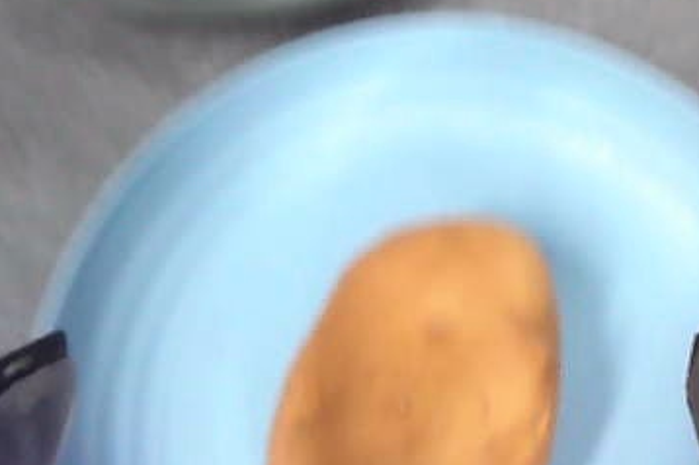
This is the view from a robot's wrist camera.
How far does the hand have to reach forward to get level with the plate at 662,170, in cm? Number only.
10.7
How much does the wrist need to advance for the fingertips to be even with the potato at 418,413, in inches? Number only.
1.1
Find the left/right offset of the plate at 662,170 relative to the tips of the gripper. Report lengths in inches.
right 3.0
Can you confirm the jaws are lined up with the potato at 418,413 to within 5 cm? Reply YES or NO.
YES
